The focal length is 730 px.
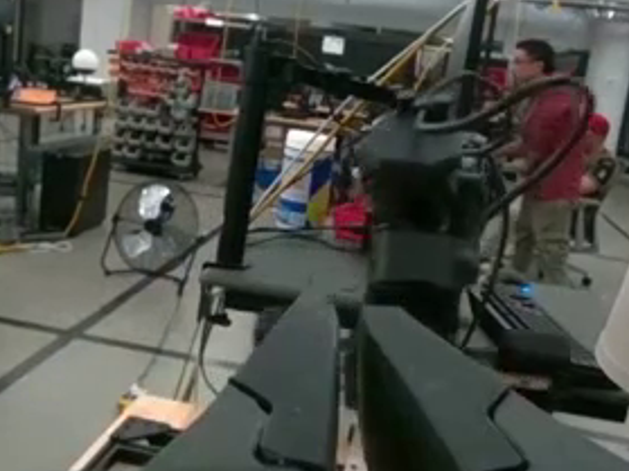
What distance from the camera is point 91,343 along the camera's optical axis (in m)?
2.737

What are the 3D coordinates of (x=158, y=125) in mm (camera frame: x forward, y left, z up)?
(4880, 1057, 750)

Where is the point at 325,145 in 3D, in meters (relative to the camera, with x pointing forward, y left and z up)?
(1.454, -0.021, 0.181)

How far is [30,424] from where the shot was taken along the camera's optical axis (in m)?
2.203

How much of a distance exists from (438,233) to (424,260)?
0.018m

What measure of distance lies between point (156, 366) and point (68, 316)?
515 millimetres

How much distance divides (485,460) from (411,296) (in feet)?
1.162

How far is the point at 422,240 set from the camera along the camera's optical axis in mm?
418

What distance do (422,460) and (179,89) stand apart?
493.6cm

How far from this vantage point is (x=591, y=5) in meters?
4.559

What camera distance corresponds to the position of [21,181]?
3781 mm

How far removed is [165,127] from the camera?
4.885 meters

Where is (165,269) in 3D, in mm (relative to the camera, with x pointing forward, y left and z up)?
(3559, 731, -162)

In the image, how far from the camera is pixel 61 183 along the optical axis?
12.789ft

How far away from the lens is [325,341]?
87 mm

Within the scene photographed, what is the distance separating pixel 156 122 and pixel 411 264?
4673mm

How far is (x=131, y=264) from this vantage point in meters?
3.550
